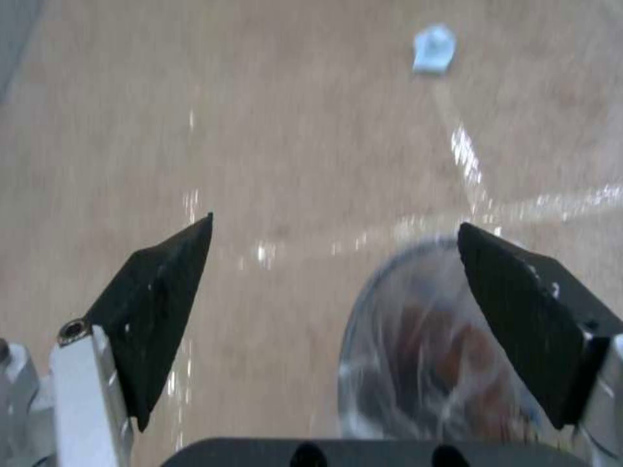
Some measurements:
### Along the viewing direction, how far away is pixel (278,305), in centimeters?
The depth is 58.8 centimeters.

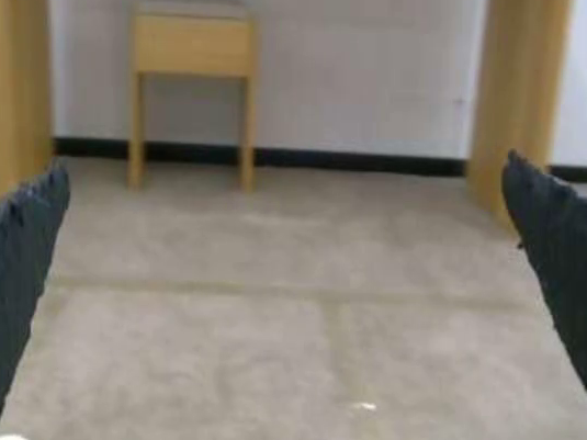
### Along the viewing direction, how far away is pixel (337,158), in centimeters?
The depth is 180.7 centimeters.

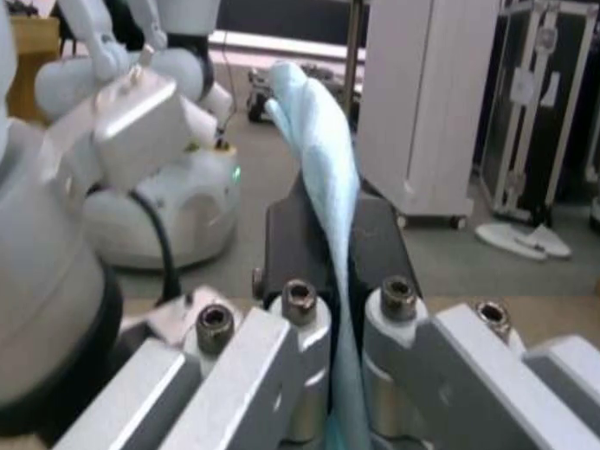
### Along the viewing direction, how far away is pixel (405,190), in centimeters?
The depth is 169.9 centimeters.

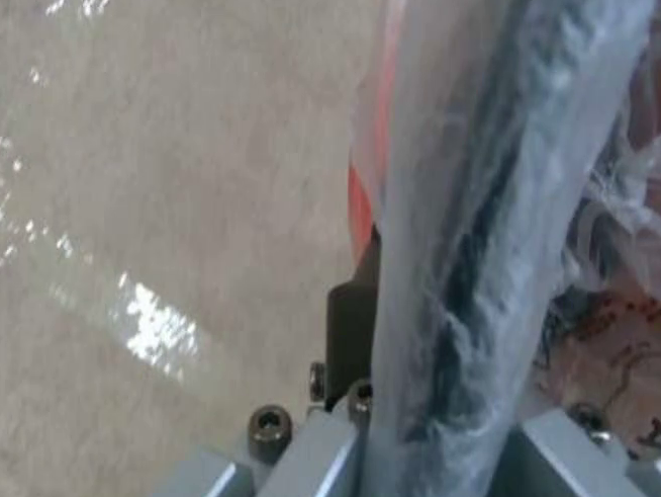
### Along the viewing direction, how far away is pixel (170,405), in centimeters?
The depth is 45.7 centimeters.

